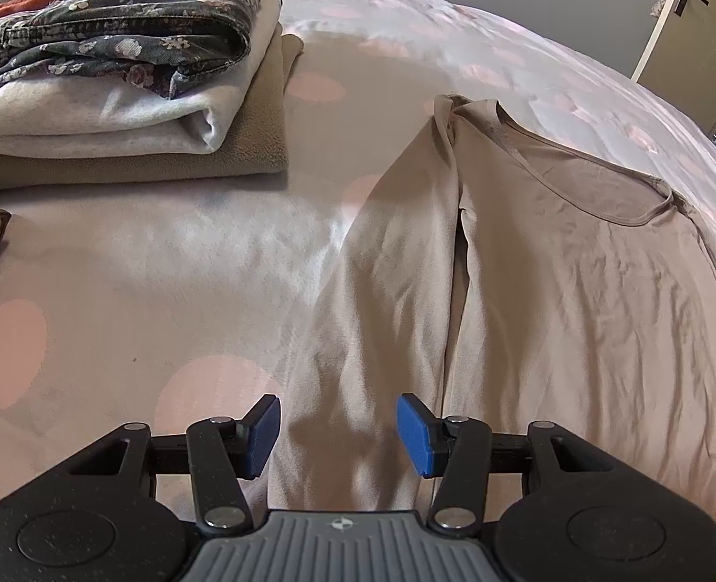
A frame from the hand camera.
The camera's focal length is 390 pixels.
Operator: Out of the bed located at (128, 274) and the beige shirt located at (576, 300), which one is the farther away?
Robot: The beige shirt is the more distant one.
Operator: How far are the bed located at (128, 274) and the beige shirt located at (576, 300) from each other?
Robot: About 298mm apart.
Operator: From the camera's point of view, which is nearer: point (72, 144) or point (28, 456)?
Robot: Point (28, 456) is closer.
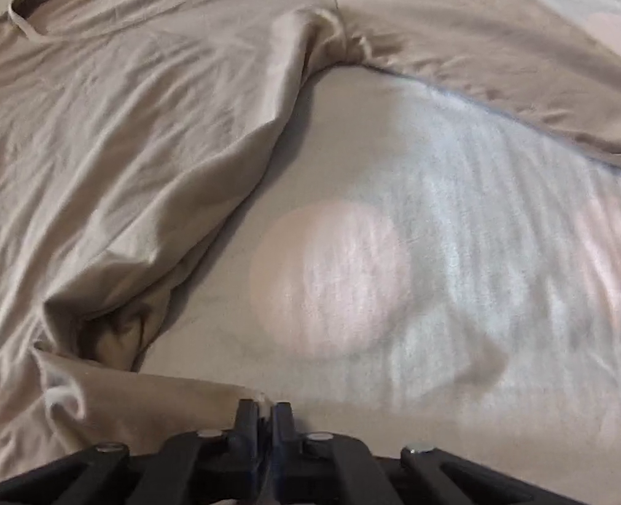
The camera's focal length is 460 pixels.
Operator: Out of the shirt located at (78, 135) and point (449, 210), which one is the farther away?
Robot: The shirt located at (78, 135) is the more distant one.
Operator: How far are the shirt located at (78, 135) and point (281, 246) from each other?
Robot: About 164mm apart.
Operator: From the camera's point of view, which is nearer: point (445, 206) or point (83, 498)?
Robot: Point (83, 498) is closer.
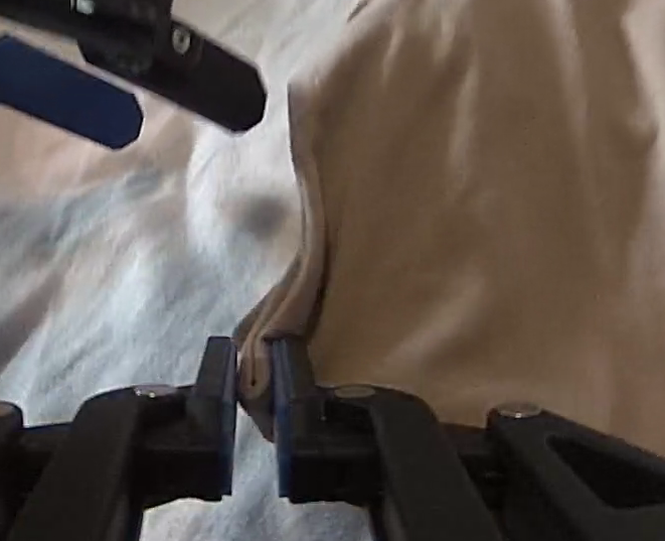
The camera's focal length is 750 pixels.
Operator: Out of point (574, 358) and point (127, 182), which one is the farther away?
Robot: Point (127, 182) is the more distant one.
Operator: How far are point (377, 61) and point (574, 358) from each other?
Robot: About 85mm apart.
